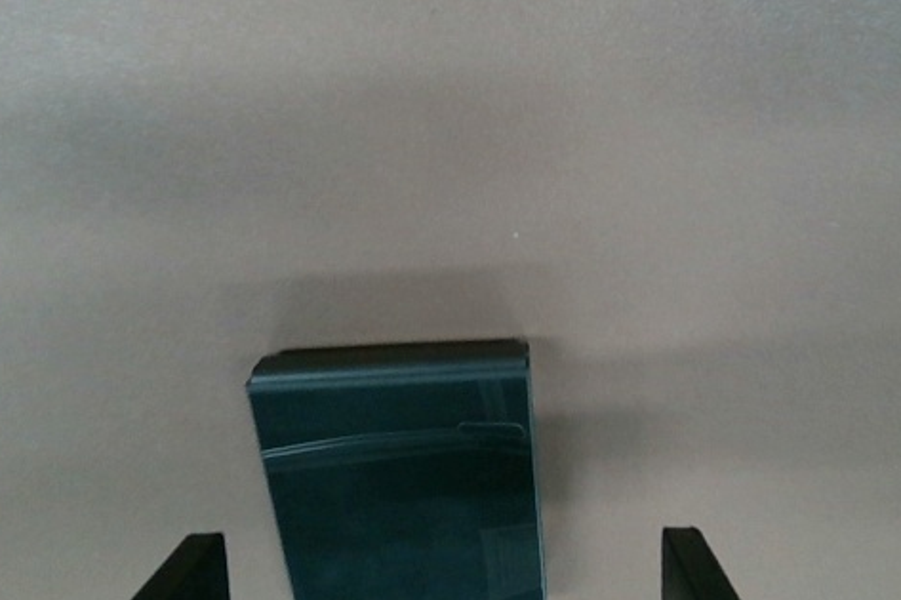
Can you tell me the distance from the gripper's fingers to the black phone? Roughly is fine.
Approximately 3 cm
